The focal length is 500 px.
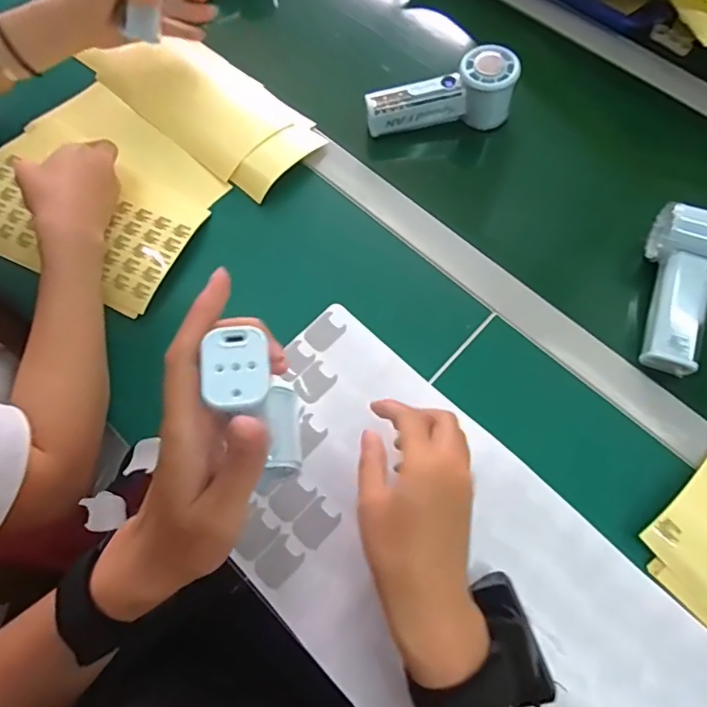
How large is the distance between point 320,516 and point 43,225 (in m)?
0.31

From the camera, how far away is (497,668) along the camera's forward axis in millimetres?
270

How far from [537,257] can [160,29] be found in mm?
595

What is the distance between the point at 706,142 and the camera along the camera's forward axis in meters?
0.59

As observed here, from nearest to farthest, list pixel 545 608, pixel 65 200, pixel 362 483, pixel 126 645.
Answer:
pixel 362 483 < pixel 545 608 < pixel 65 200 < pixel 126 645

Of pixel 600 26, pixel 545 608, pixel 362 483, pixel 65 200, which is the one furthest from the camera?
pixel 600 26

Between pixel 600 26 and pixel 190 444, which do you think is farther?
pixel 600 26

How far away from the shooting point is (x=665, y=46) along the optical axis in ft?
1.81

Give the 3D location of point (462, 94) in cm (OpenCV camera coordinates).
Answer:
(11.0, -26.3, 49.0)

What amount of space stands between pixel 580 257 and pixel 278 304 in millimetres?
491

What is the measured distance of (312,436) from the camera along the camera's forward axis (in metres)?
0.40

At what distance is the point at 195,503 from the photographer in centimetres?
23.4

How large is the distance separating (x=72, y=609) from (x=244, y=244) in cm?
33.5

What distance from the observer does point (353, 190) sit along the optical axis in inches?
20.27

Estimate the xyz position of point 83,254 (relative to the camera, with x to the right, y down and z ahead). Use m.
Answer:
(-0.219, -0.081, 0.416)

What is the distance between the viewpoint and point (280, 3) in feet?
2.20

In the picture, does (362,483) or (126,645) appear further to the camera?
(126,645)

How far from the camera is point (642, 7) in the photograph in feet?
1.77

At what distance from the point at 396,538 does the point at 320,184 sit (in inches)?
14.13

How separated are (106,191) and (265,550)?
0.33m

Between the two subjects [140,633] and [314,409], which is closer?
[314,409]

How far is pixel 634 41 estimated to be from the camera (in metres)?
0.56

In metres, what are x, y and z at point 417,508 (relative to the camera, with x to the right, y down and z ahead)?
(0.037, 0.087, 0.283)
